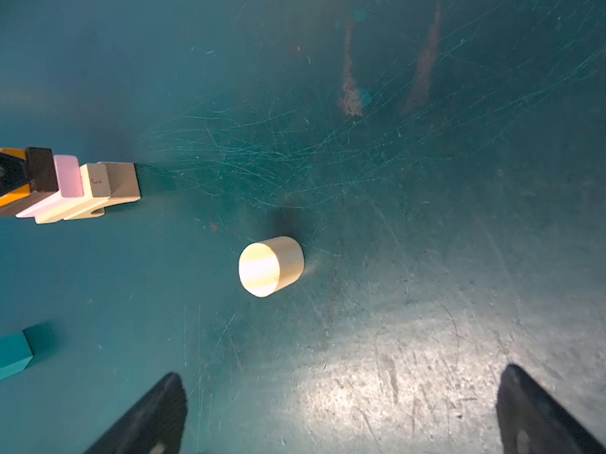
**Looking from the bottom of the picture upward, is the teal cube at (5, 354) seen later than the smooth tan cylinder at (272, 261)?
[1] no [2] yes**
1

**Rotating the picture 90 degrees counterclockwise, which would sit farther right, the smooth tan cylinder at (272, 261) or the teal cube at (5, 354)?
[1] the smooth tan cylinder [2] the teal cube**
2

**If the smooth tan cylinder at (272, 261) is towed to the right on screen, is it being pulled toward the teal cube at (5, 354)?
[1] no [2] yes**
1

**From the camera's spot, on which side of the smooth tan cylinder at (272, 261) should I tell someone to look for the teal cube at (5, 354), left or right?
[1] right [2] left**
2

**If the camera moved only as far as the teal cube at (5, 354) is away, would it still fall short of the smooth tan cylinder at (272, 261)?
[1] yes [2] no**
2

